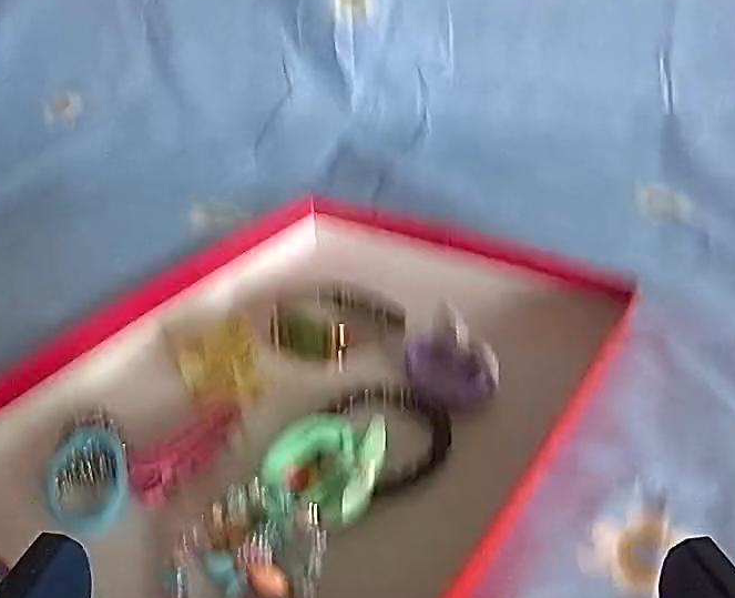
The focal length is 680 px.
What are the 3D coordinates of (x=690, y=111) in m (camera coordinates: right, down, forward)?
(0.265, -0.158, 0.505)

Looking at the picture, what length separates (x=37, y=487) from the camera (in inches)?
9.78

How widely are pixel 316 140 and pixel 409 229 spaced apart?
0.681 ft

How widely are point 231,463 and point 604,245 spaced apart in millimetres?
262

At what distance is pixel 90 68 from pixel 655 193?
58.1 cm

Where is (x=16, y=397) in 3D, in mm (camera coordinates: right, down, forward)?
(-158, 42, 276)

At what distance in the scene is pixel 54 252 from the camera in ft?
1.282

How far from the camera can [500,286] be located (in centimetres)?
37.2

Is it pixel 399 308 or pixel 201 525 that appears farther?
pixel 399 308

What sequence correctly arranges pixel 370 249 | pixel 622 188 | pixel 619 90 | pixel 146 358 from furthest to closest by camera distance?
pixel 619 90 → pixel 622 188 → pixel 370 249 → pixel 146 358

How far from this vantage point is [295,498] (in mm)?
226

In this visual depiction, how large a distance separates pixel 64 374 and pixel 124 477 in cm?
8.2

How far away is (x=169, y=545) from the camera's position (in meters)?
0.227

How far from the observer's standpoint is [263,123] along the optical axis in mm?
590

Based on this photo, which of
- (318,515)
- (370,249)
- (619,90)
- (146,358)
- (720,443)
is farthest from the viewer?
(619,90)

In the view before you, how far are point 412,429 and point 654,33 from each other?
0.441m

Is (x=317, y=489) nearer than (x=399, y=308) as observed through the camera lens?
Yes

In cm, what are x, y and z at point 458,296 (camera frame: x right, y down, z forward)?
(4.9, -0.1, 36.8)

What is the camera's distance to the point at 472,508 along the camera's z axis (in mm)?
241

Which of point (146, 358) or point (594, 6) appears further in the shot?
point (594, 6)

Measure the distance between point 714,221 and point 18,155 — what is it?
1.975 feet

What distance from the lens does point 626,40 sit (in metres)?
0.532

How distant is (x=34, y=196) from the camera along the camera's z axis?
1.638 feet
